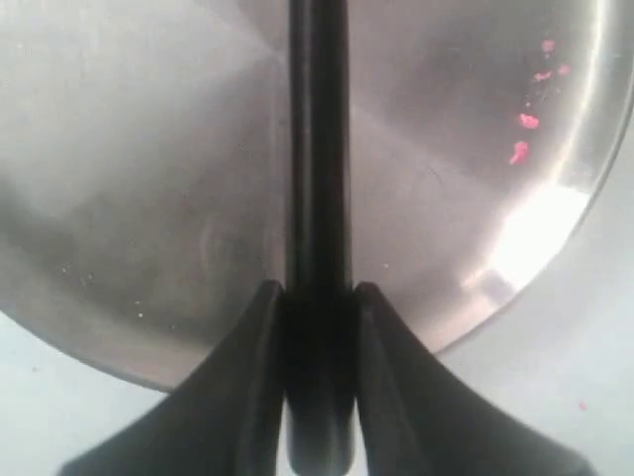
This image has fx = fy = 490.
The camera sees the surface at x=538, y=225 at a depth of 0.199 meters.
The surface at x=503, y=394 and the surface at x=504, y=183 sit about 0.098 meters from each other.
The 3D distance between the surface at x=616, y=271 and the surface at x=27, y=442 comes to 0.264 meters.
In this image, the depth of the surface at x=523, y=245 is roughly 0.200 meters.
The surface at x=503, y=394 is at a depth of 0.224 meters.
